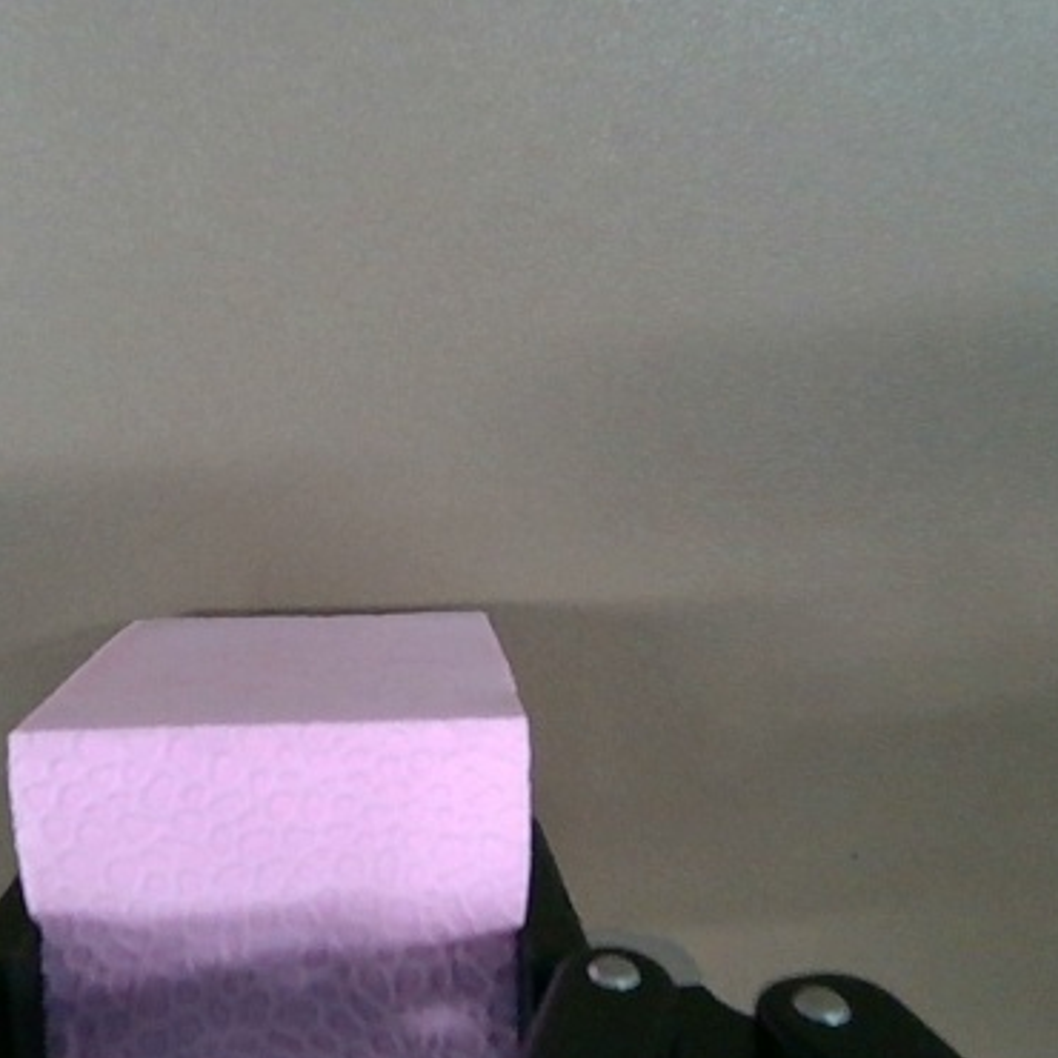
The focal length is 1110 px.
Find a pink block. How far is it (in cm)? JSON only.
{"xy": [270, 810], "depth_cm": 12.2}
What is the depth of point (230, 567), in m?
0.18
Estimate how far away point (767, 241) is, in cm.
17.7
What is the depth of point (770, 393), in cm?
18.2
